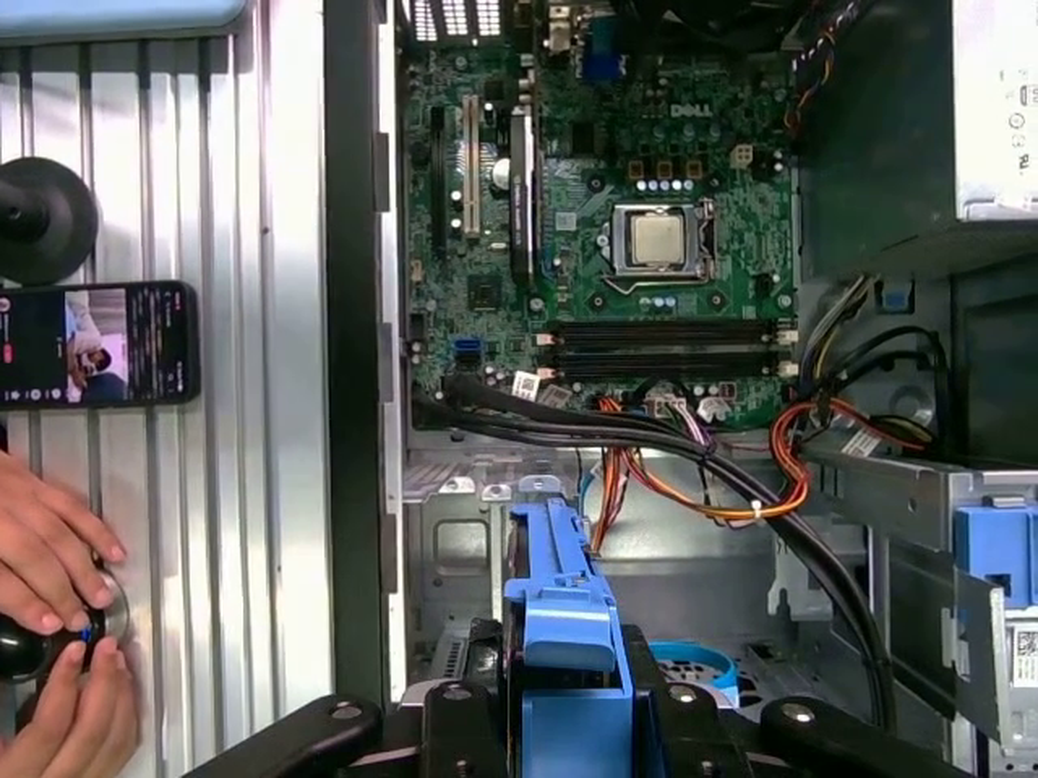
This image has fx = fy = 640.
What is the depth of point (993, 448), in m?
0.38
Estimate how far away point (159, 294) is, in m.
0.41
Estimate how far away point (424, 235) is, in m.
0.40
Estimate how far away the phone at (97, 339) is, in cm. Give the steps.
Actual span ≈ 7.9 cm
Endpoints: (95, 285), (101, 407)
Span in the image = √((101 − 95)² + (407 − 285)²) = 122 px
Depth = focal length × actual span / span in the image = 640 × 7.9 / 122 = 41.4 cm
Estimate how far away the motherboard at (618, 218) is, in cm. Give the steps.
Actual span ≈ 24.3 cm
Endpoints: (407, 221), (791, 217)
Span in the image = √((791 − 407)² + (221 − 217)²) = 384 px
Depth = focal length × actual span / span in the image = 640 × 24.3 / 384 = 40.5 cm
